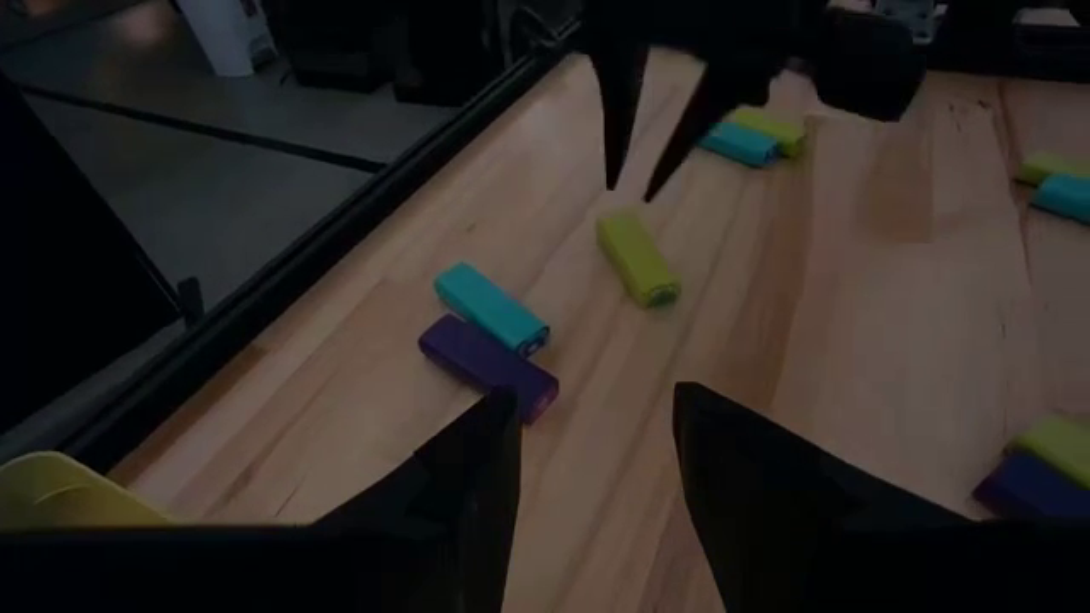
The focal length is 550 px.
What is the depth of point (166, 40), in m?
3.40
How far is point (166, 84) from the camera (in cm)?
290.1
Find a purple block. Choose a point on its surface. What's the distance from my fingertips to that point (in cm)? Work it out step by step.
Where the fingertips would meet: pixel (599, 408), depth ≈ 11.0 cm
Purple block: pixel (460, 346), depth ≈ 28.1 cm
Forward = object depth − fingertip depth = 28.1 − 11.0 = 17.1 cm
Right of the fingertips ≈ -5.5 cm
Down from the fingertips ≈ -0.1 cm
Straight-line distance = √(forward² + right² + down²) = √(17.1² + (-5.5)² + (-0.1)²) = 18.0 cm
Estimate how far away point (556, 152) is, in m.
0.44
